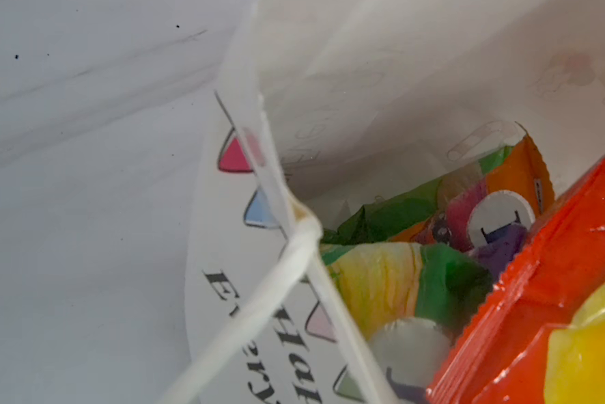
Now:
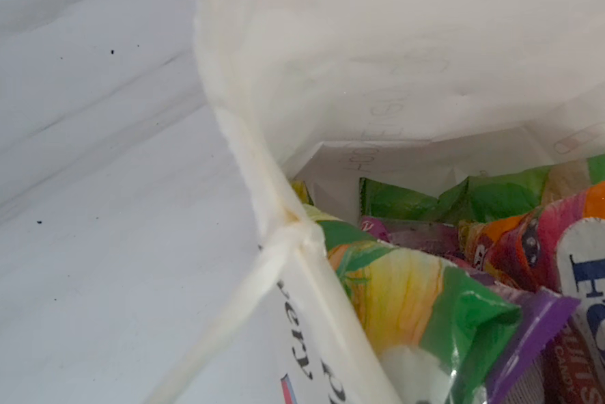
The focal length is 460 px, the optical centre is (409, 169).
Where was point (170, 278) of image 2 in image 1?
[58, 294]
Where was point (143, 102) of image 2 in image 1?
[46, 110]
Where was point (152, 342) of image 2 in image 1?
[27, 366]
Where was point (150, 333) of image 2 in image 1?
[26, 356]
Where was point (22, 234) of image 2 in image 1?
out of view
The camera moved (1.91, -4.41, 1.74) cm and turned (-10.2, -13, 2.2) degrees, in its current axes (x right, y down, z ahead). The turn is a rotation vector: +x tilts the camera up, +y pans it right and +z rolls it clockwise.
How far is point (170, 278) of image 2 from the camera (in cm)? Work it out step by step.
Same point in image 1: (58, 294)
Lens distortion: small, but non-square pixels can throw off triangulation
Estimated depth ~ 30.5 cm
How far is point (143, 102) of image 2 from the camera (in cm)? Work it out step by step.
Same point in image 1: (46, 110)
Lens distortion: small
Corrected for the turn = (46, 110) rotated by (10.2, 13, -2.2) degrees = (180, 49)
Shift in y = 49 - 102 = -53 px
Pixels from centre = 49 - 169 = -120 px
Depth = (focal length * move down - pixels from centre * move ahead) / shift = (460 * (-4.41) - (-120) * 1.74) / (-53) = (-2028.6 - (-208.8)) / (-53) = -1819.8 / (-53) = 34.3 cm
